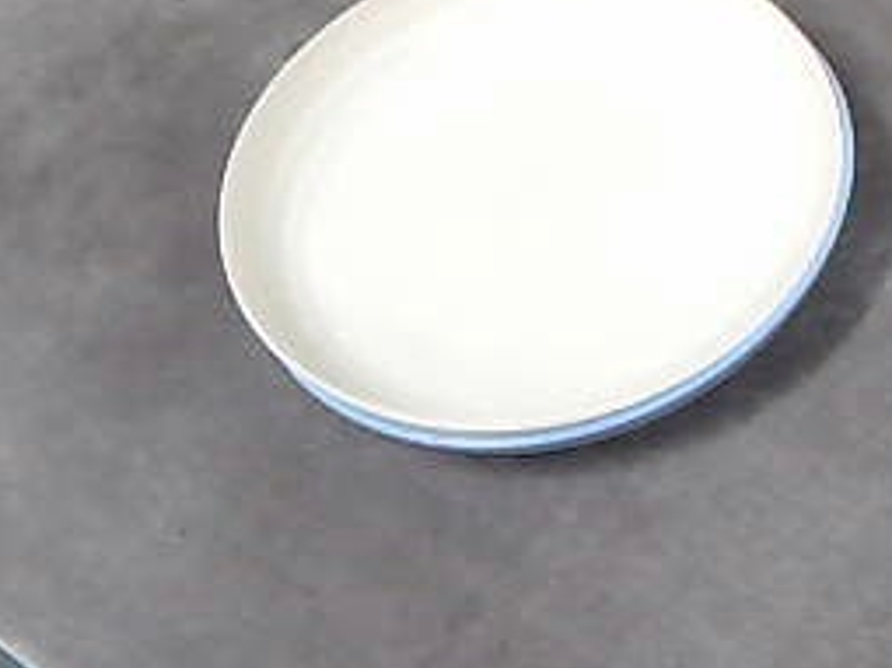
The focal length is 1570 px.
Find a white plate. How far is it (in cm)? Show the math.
Position in the image: (533, 194)
Edges: (257, 334), (820, 53)
Size in the image = sqrt((820 - 257)^2 + (334 - 53)^2) = 629 px
Actual size: about 19.9 cm
Distance = focal length * actual size / size in the image = 1570 * 19.9 / 629 = 49.7 cm
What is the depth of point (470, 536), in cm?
46.8
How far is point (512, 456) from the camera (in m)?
0.480
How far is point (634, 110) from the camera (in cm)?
53.1
